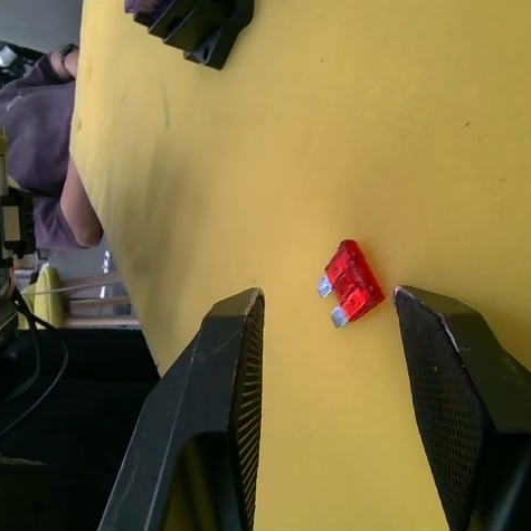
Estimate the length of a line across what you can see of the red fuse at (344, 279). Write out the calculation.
Physical span ≈ 1.9 cm
Edges: (333, 257), (362, 316)
Span in pixels = √((362 - 333)² + (316 - 257)²) = 66 px
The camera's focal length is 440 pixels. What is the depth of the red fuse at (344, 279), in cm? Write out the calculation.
Distance from the camera = focal length × physical span / span in pixels = 440 × 1.9 / 66 = 12.7 cm
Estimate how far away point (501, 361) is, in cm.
6.7
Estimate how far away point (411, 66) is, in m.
0.107
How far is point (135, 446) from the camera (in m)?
0.059
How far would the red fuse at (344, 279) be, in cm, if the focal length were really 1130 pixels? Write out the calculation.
Distance from the camera = focal length × physical span / span in pixels = 1130 × 1.9 / 66 = 32.5 cm
